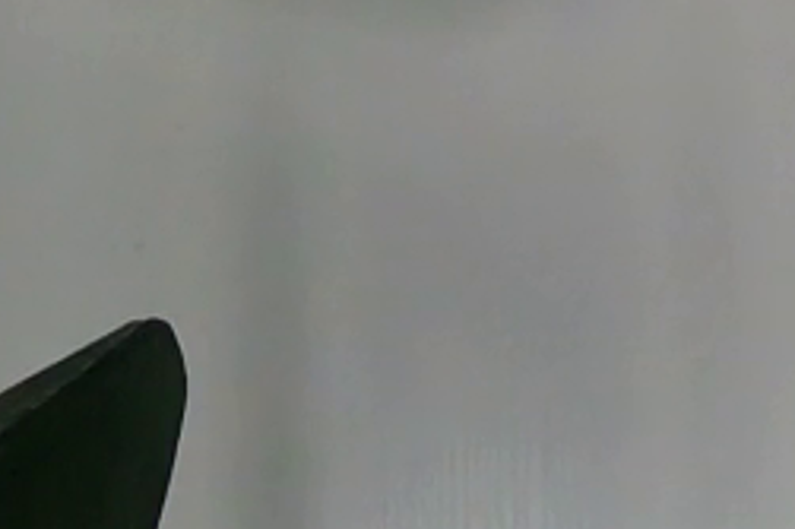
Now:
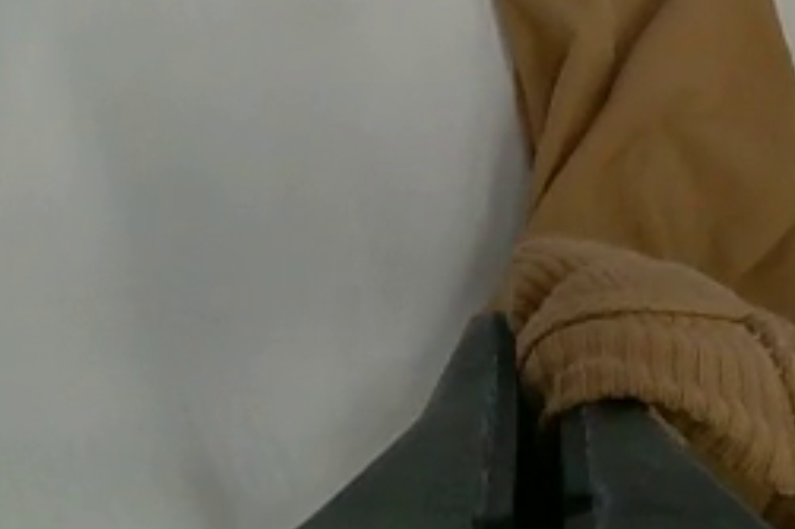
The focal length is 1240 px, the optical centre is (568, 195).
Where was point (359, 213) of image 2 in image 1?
out of view
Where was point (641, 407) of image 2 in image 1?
on the gripper
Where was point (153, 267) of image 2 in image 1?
[761, 114]
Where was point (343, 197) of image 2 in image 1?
out of view
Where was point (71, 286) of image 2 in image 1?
[697, 111]
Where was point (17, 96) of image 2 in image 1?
out of view
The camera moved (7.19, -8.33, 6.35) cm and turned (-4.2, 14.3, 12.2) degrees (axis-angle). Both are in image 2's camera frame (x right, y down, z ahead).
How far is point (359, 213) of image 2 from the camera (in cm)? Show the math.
In image 1: out of view, so can't triangulate
Estimated depth ≈ 39.9 cm
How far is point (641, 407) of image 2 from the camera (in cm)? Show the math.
In image 1: it moves with the camera, so can't triangulate
Estimated depth ≈ 11.3 cm
